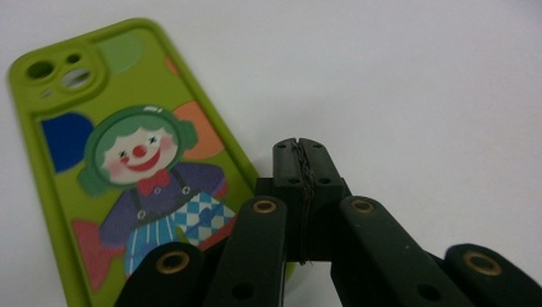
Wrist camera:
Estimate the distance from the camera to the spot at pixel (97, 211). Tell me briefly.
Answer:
10.2 cm from the camera.
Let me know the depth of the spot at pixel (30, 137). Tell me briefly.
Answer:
11.5 cm from the camera.
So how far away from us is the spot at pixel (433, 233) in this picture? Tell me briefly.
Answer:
About 11.3 cm.
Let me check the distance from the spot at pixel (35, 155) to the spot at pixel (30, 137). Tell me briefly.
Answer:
Looks like 0.9 cm.
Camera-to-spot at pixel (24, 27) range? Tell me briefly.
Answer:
Its depth is about 15.8 cm.
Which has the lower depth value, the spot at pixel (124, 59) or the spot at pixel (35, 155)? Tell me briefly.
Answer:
I'd say the spot at pixel (35, 155).
